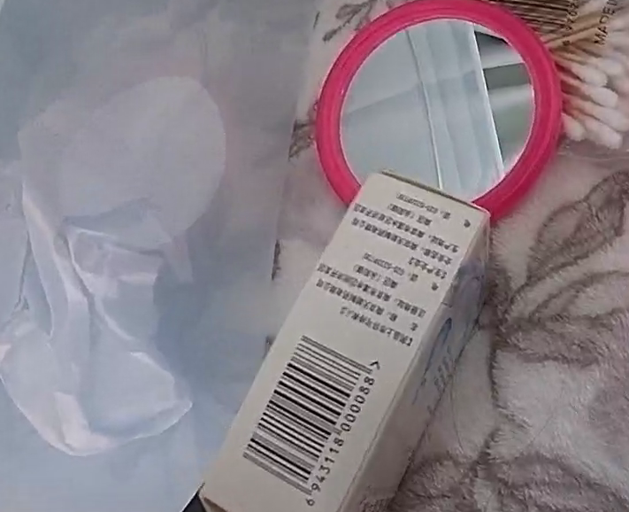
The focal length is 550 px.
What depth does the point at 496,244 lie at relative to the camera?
0.133 metres

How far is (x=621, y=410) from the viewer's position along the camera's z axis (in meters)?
0.103

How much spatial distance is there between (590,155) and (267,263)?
9.5 cm

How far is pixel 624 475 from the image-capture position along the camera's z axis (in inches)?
3.82

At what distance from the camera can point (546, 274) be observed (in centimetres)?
12.4

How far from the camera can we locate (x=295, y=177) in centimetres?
16.9

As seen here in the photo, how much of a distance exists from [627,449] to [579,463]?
0.012 m

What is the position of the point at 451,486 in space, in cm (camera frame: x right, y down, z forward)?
(3.0, 5.3, 11.5)

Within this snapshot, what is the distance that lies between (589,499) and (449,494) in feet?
0.106

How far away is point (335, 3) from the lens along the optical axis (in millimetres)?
197

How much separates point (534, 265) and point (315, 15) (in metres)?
0.132

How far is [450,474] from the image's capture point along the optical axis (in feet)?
0.380

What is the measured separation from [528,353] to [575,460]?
1.08 inches

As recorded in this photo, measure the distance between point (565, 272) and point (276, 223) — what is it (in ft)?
0.278

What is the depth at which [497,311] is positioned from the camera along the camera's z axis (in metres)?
0.126

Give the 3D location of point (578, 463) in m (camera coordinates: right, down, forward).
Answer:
(0.056, 0.046, 0.103)

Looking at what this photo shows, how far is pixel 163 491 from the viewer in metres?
0.145

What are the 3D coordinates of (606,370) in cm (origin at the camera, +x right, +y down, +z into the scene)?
(6.5, 2.6, 10.8)
